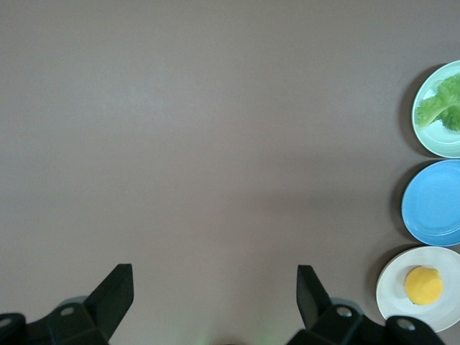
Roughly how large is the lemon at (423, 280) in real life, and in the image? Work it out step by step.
Real size ≈ 8.7 cm
Endpoints: (423, 266), (423, 305)
Apparent size = 305 − 266 = 39 px
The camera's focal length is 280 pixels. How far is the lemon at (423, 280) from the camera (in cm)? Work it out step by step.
Depth = focal length × real size / apparent size = 280 × 8.7 / 39 = 62.5 cm
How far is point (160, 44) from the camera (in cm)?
57.9
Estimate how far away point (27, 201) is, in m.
0.646
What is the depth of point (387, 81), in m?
0.588
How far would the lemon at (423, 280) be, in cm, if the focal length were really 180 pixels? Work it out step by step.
Depth = focal length × real size / apparent size = 180 × 8.7 / 39 = 40.2 cm
